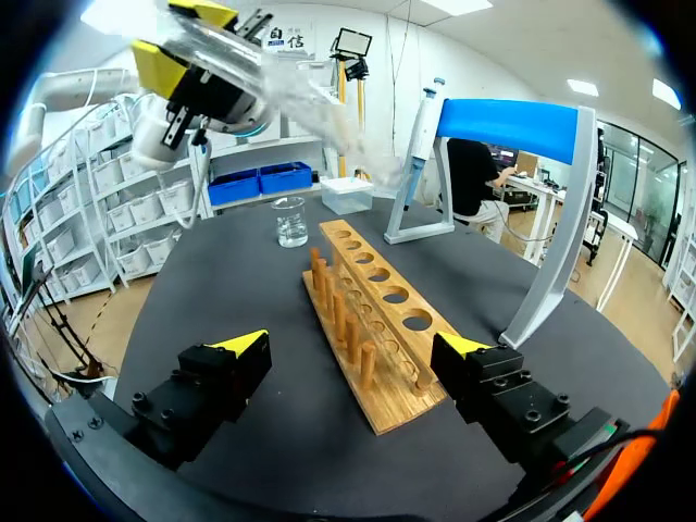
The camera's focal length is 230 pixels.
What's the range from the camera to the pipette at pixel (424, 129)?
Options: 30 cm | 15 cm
30 cm
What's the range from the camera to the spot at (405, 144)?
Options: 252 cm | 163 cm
252 cm
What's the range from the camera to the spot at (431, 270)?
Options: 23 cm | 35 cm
35 cm
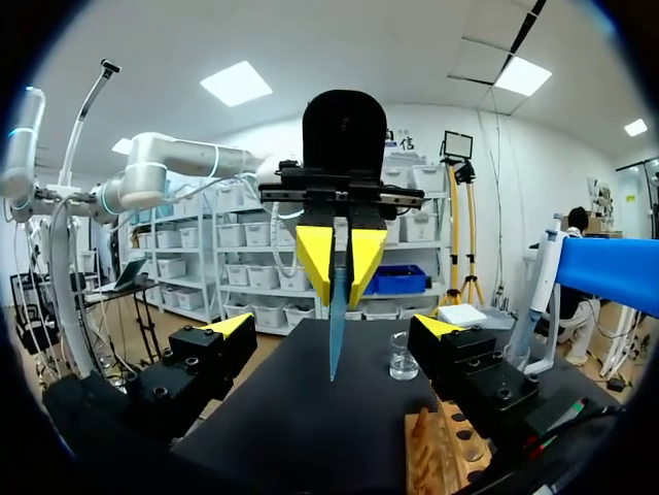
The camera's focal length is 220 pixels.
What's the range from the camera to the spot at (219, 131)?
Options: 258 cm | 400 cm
258 cm
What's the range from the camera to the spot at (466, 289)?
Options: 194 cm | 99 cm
194 cm
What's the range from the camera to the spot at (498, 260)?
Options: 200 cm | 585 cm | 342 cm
200 cm
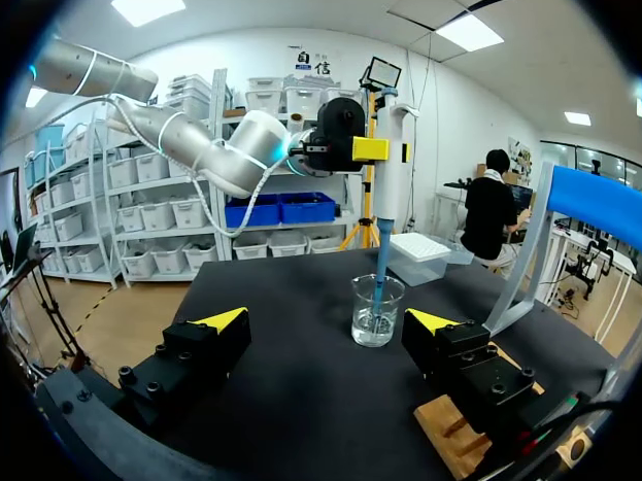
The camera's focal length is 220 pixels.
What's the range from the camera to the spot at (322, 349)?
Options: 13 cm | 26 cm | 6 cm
26 cm
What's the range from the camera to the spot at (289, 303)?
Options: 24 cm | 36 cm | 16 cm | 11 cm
36 cm
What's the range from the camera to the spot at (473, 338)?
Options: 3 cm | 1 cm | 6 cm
6 cm
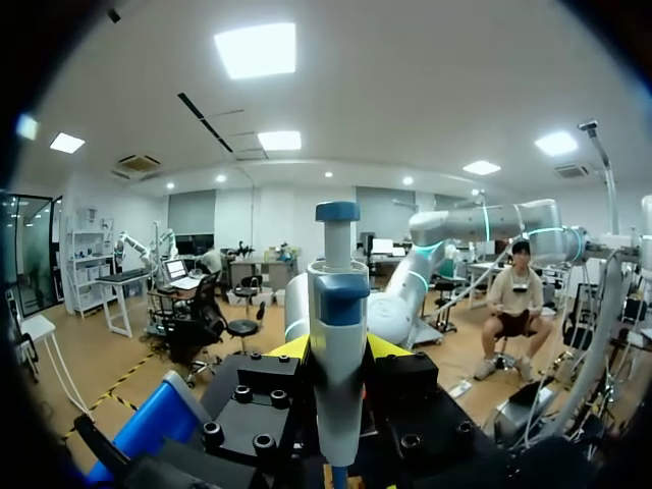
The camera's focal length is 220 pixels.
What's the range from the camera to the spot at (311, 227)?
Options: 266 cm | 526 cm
526 cm
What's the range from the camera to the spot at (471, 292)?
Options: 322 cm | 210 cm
322 cm
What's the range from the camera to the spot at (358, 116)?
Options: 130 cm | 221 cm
221 cm
